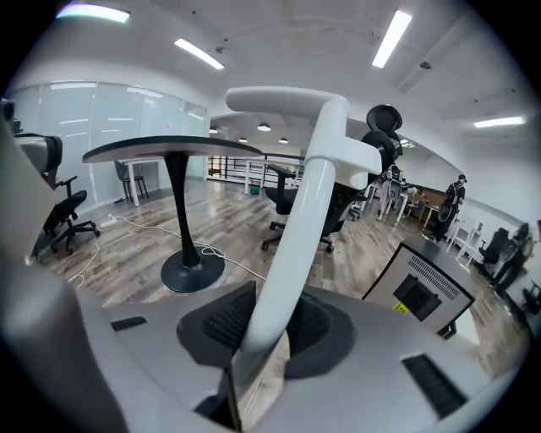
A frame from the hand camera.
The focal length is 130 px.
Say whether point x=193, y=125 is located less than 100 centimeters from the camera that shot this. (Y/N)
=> N.
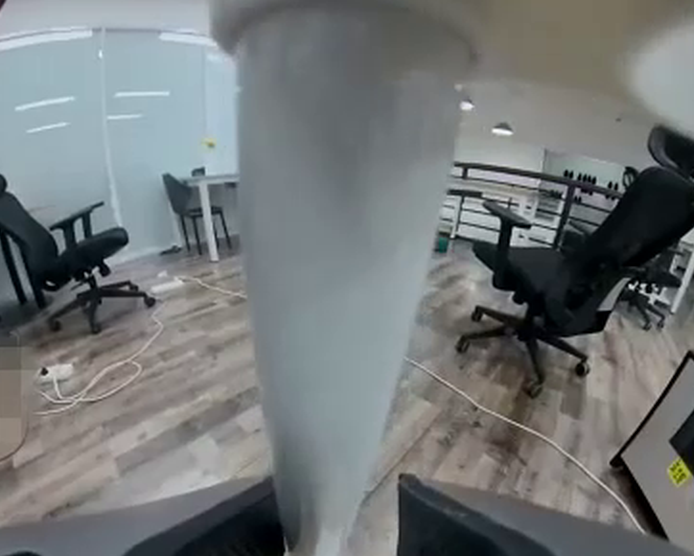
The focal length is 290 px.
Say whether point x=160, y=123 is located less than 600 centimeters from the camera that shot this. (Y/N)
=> Y.
